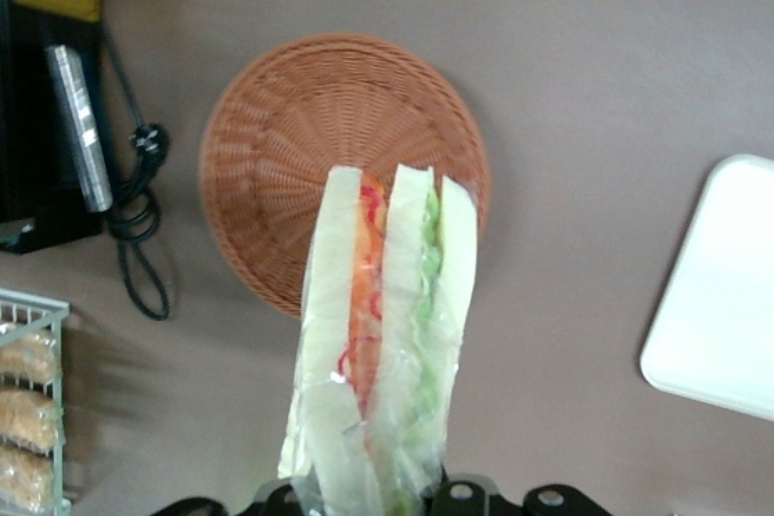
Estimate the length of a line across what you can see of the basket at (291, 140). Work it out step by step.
Actual size ~ 28.6 cm
Opposite edges: (207, 216), (464, 106)
Size in the image = sqrt((464 - 207)**2 + (216 - 106)**2) = 280 px
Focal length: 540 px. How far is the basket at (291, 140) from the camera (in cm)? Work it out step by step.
Distance = focal length * actual size / size in the image = 540 * 28.6 / 280 = 55.2 cm
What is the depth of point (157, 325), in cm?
66.2
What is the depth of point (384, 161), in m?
0.56
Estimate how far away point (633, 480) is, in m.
0.65
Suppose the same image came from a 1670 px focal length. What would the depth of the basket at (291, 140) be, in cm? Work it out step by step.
Distance = focal length * actual size / size in the image = 1670 * 28.6 / 280 = 170.6 cm
